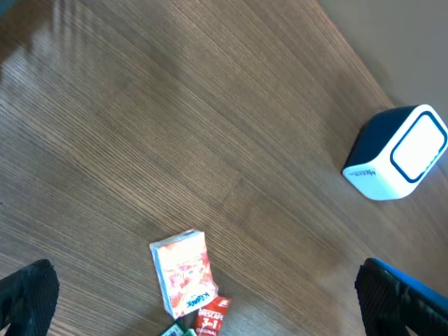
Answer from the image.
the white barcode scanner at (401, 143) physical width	14.3cm
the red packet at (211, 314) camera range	33.2cm
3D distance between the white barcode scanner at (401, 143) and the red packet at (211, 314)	32.0cm
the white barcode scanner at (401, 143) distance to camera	39.2cm
